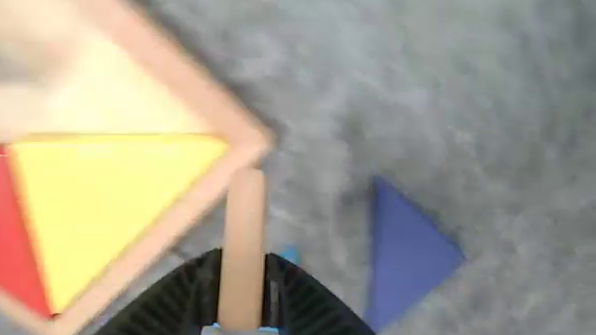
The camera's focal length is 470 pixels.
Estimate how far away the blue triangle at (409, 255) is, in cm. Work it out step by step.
True span ≈ 3.3 cm
Edge pixels: (372, 253), (463, 259)
Span in the image = √((463 - 372)² + (259 - 253)²) = 91 px
Distance = focal length × true span / span in the image = 470 × 3.3 / 91 = 17.0 cm
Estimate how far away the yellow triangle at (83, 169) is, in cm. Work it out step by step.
True span ≈ 4.2 cm
Edge pixels: (52, 137), (142, 230)
Span in the image = √((142 - 52)² + (230 - 137)²) = 129 px
Distance = focal length × true span / span in the image = 470 × 4.2 / 129 = 15.3 cm
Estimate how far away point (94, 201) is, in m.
0.16
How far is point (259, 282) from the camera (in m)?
0.12
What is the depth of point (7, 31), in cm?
14.1
